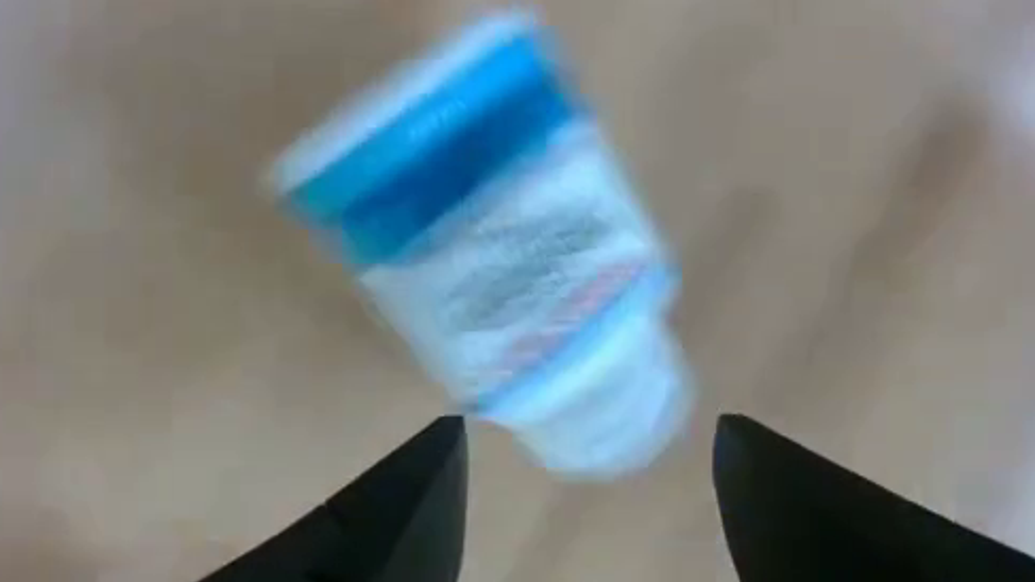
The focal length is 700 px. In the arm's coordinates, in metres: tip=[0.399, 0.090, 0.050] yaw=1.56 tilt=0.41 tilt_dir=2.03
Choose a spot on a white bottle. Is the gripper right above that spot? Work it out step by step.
White bottle: pixel (483, 245)
Spot straight below the gripper: (547, 414)
Error right in the picture ≈ -0.012 m
Error up in the picture ≈ 0.033 m
Picture right, in the arm's axes = (cos(yaw), sin(yaw)) = (cos(1.56), sin(1.56)) = (0.011, 1.000)
Picture up, in the arm's axes = (-sin(yaw), cos(yaw)) = (-1.000, 0.011)
Move = error right × picture right + error up × picture up = -0.012 × (0.011, 1.000) + 0.033 × (-1.000, 0.011) = (-0.033, -0.012) m
New position = tip + move = (0.399, 0.090) + (-0.033, -0.012) = (0.366, 0.078) m
Distance to move = √((-0.033)² + (-0.012)²) = 0.035 m
Lined up (within 0.02 m)? 0.035 ≥ 0.02, so no
